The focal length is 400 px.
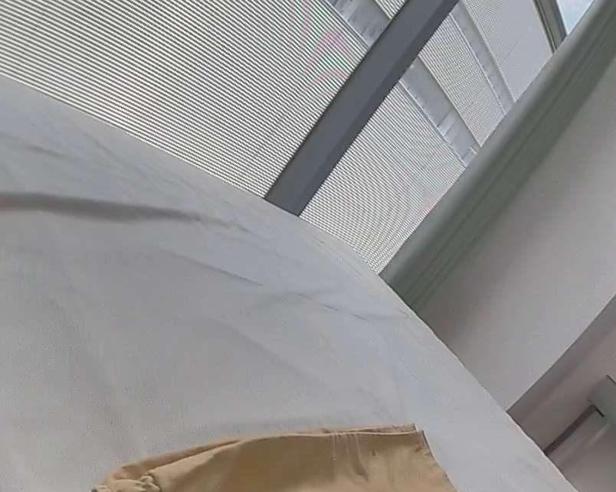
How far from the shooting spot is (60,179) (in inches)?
19.80

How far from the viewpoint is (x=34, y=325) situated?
26.6 centimetres

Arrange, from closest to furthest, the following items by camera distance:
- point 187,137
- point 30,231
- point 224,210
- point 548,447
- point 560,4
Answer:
point 30,231
point 224,210
point 187,137
point 560,4
point 548,447

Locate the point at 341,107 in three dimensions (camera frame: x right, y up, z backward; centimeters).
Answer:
(13.2, 53.5, -151.6)

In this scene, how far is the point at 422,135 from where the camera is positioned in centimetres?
174.2

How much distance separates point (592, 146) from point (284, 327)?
7.159 ft

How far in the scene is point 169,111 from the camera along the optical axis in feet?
3.899

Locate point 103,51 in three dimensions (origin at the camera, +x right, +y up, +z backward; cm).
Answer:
(-54.9, 56.0, -97.9)

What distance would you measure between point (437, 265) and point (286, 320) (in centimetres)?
166.8

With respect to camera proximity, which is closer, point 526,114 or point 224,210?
point 224,210

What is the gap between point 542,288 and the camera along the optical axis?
6.245 ft

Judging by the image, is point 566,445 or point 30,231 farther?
point 566,445

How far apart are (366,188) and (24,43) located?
136.9 cm

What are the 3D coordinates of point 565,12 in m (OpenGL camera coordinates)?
(1.390, 1.292, -1.828)

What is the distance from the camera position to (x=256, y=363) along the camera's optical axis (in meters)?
0.439

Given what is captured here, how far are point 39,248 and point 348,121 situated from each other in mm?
1310

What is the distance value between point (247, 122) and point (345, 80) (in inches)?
16.75

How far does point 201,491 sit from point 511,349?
2.090 meters

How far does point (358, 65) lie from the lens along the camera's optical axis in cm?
149.7

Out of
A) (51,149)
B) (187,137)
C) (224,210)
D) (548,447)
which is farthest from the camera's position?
(548,447)

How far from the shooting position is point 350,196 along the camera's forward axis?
1731 millimetres

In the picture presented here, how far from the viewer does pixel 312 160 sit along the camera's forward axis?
1542 millimetres

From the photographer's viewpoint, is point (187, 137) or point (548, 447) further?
point (548, 447)
